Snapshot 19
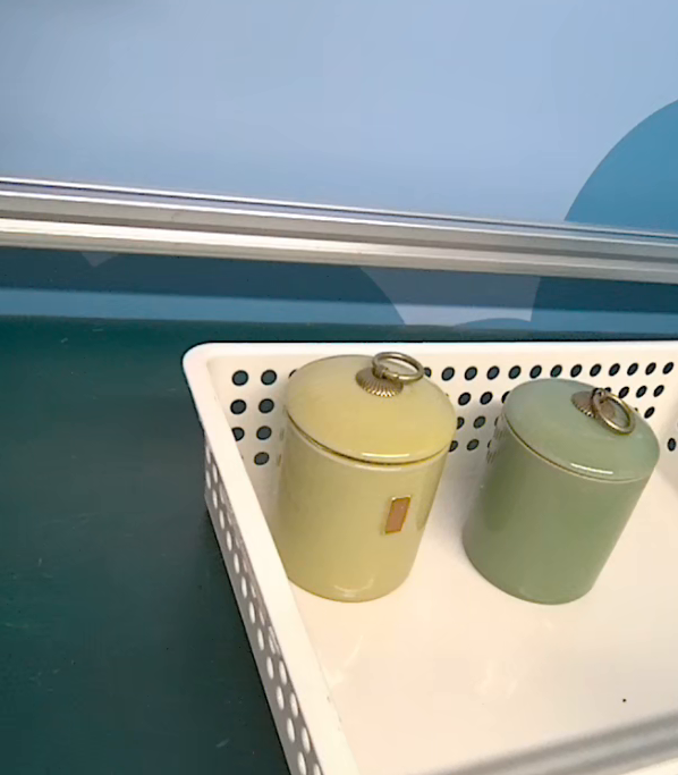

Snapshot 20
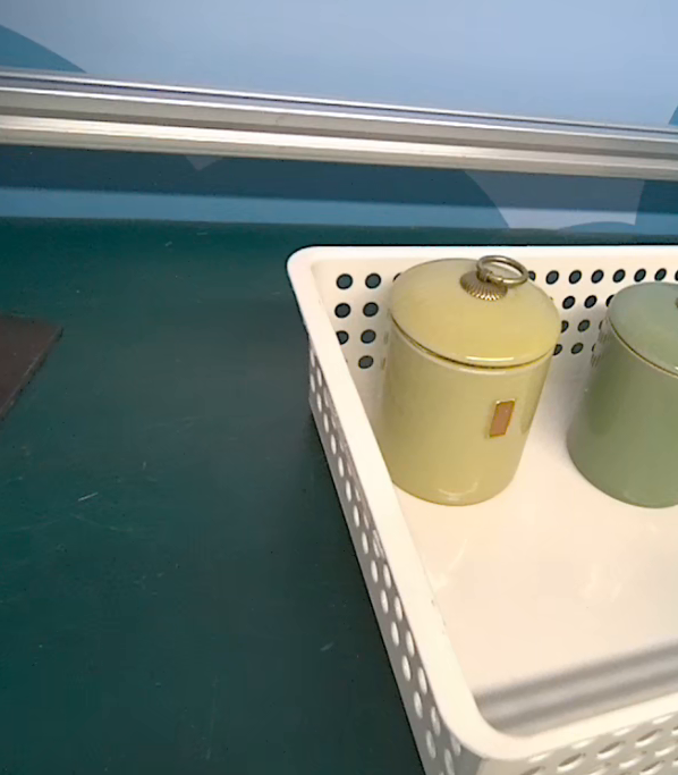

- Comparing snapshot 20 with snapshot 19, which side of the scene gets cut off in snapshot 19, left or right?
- Left
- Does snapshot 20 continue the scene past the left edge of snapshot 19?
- Yes
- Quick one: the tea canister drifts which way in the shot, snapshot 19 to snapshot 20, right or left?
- Right
